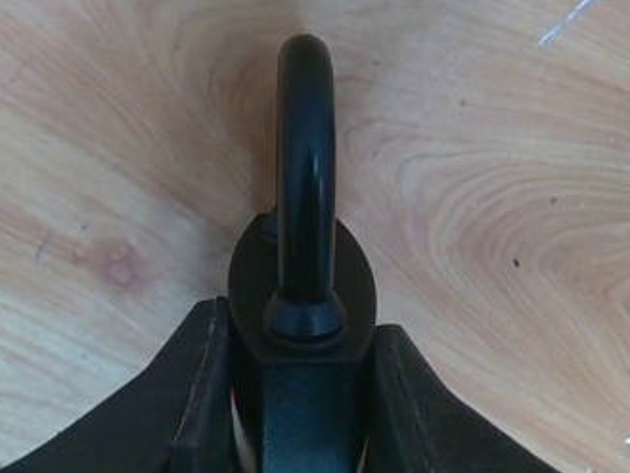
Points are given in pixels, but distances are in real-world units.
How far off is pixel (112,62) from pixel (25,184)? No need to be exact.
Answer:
Approximately 3 cm.
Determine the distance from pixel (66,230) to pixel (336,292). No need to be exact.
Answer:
Approximately 6 cm.
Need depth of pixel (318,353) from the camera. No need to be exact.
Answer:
Depth: 12 cm.
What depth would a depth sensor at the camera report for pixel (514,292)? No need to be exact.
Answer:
19 cm.
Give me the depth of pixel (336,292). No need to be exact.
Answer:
It's roughly 13 cm from the lens.
